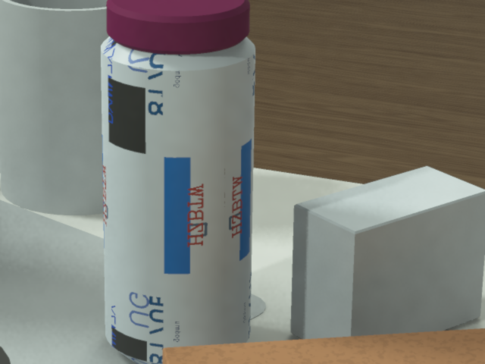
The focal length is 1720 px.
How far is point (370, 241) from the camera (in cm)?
69.5
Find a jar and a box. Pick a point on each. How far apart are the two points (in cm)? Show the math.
Jar: at (177, 174), depth: about 66.5 cm
Box: at (389, 257), depth: about 70.5 cm
Gap across the image: about 9.2 cm
Depth gap = 70.5 - 66.5 = 4.0 cm
Straight-line distance = sqrt(gap across the image^2 + depth gap^2) = sqrt(9.2^2 + 4.0^2) = 10.0 cm
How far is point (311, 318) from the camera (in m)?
0.722
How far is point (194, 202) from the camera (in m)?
0.671
